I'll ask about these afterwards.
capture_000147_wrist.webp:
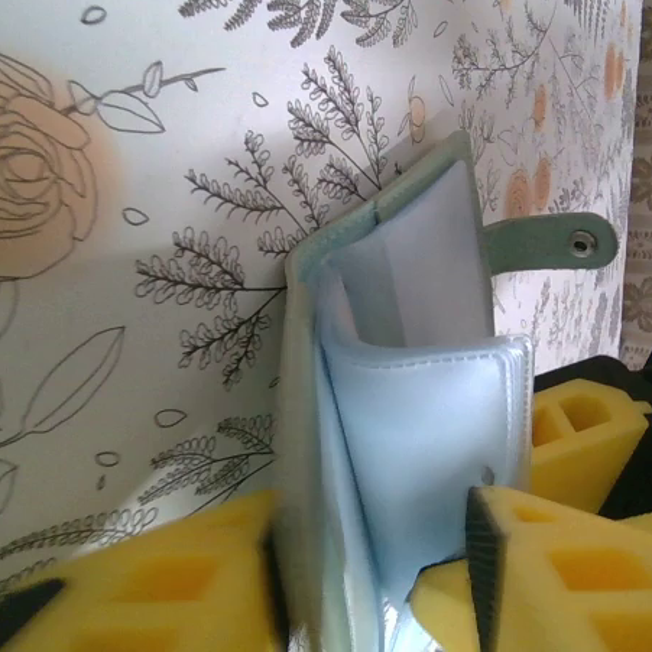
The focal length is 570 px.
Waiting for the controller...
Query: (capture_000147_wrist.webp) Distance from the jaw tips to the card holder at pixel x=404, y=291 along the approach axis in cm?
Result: 5.7
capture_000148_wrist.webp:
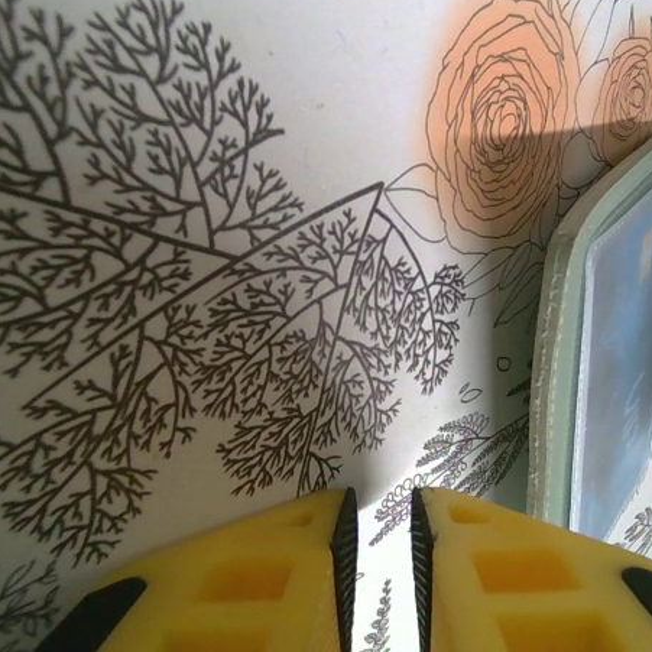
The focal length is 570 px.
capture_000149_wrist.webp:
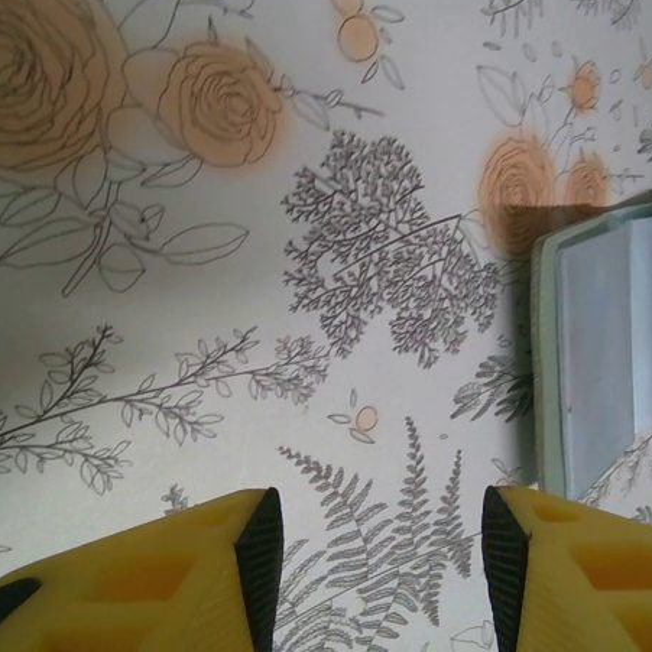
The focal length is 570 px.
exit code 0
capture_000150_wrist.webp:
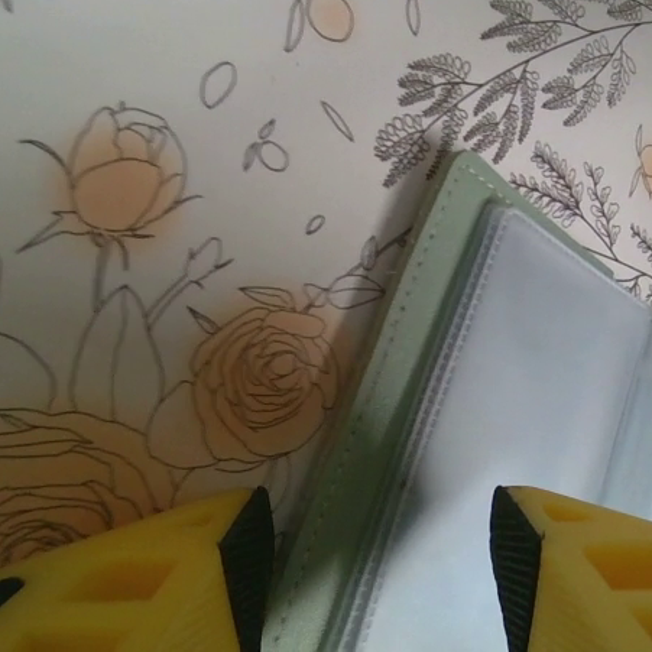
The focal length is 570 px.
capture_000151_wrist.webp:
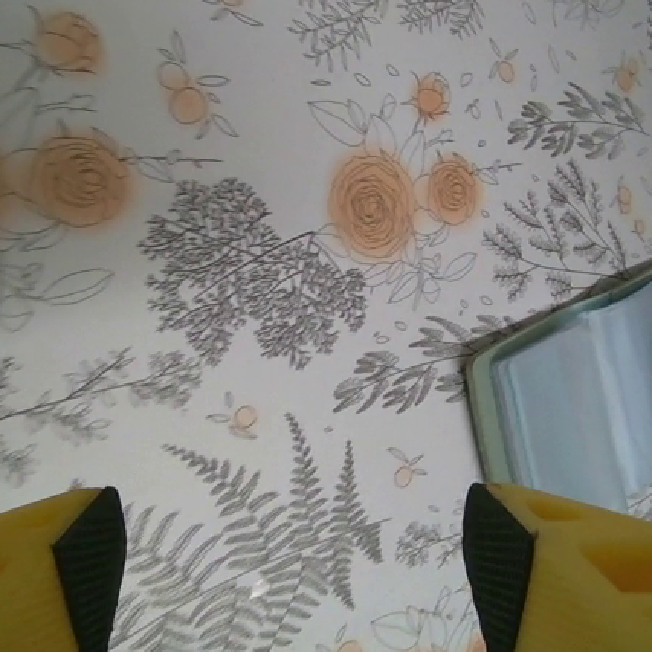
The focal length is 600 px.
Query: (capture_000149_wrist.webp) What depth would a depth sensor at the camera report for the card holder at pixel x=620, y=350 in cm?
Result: 22.2
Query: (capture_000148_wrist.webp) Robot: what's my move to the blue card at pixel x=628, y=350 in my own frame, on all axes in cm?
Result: right: 5.2; up: 1.1; forward: 3.4
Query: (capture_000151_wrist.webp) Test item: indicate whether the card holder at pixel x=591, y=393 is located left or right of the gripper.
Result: right
